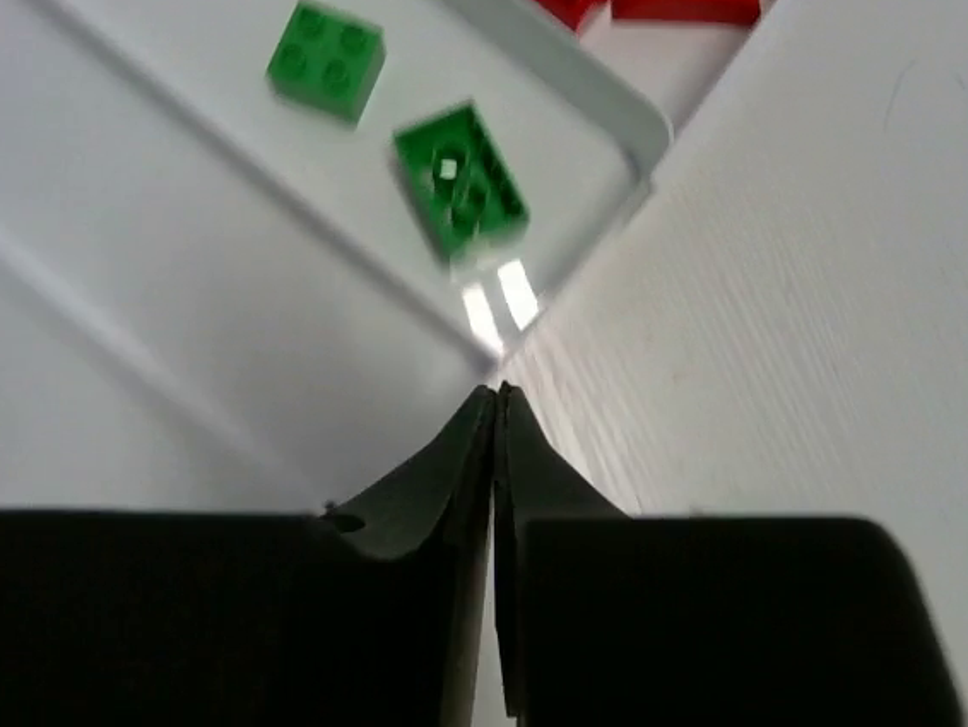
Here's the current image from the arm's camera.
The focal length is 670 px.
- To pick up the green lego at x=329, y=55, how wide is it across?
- 36 millimetres
